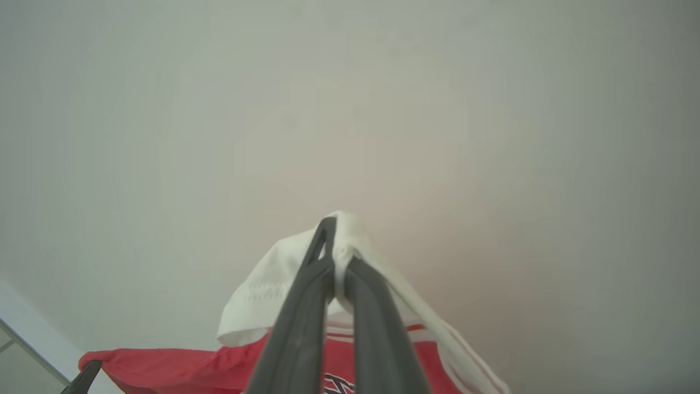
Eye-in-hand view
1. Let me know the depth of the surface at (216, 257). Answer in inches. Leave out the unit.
16.3
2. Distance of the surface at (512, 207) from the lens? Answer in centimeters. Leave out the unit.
31.8
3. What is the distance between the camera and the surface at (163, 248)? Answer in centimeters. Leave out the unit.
42.3
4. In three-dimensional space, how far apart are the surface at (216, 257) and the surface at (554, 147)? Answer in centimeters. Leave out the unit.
47.3
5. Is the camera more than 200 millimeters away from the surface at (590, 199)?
yes
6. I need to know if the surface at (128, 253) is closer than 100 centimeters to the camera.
yes
